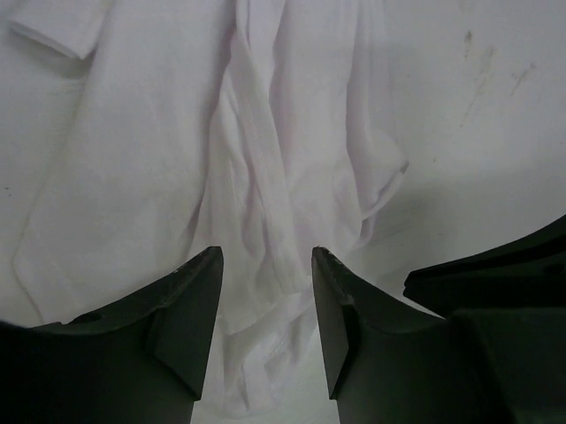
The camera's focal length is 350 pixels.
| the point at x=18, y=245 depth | 15.3 cm |
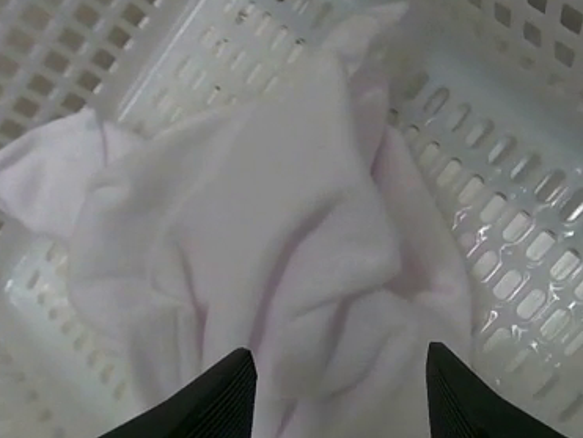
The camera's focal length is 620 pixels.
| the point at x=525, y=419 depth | 9.2 cm |
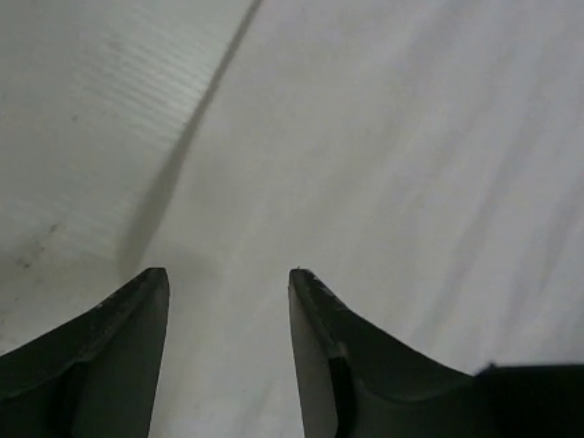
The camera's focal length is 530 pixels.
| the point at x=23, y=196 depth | 14.7 cm |
